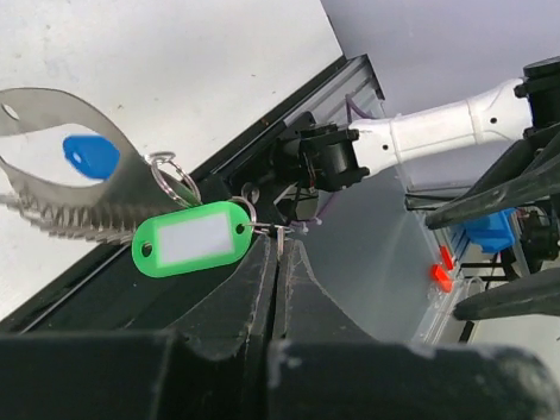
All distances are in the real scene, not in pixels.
What is the direct line distance between the spot at (11, 61) and the spot at (382, 248)? Round it. Reply in plain English. -> Best guess: 0.64 m.
The spot at (205, 25) and the spot at (397, 395): distance? Round it. Reply in plain English. -> I get 0.62 m.
Estimate the camera's range to the spot at (397, 395). Round it. Reply in plain English. -> It's 0.03 m away.
